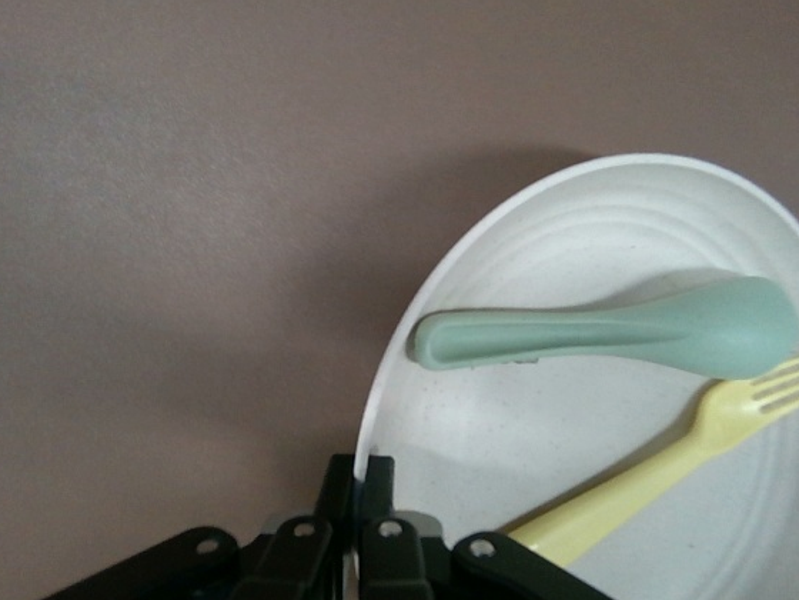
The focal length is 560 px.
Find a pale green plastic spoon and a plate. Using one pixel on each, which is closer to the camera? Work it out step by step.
Pale green plastic spoon: at (731, 329), depth ≈ 17.2 cm
Plate: at (731, 555), depth ≈ 19.6 cm
Comparison: 17.2 < 19.6
Closer to the camera: pale green plastic spoon
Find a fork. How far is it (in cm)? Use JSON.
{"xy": [738, 407], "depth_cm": 18.7}
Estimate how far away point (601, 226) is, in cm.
17.4
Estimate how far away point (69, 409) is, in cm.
20.6
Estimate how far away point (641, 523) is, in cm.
19.5
